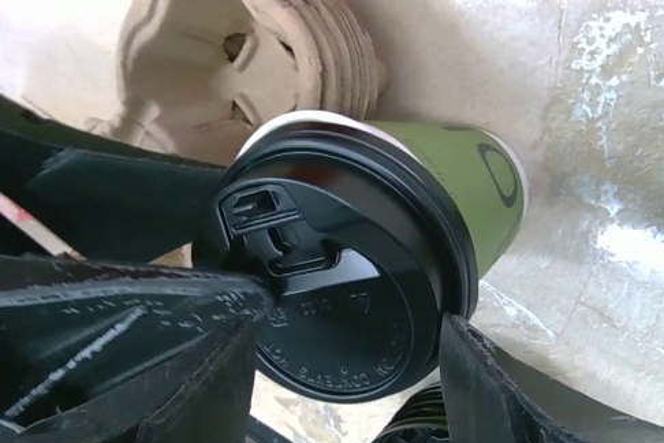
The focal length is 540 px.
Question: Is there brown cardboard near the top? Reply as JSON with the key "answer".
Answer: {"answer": "yes"}

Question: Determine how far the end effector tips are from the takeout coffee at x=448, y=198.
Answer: Right now, the takeout coffee at x=448, y=198 is 4.5 centimeters from the gripper tips.

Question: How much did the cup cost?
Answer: The photo doesn't show what it cost.

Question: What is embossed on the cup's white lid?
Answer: The lid is black, with small raised lettering.

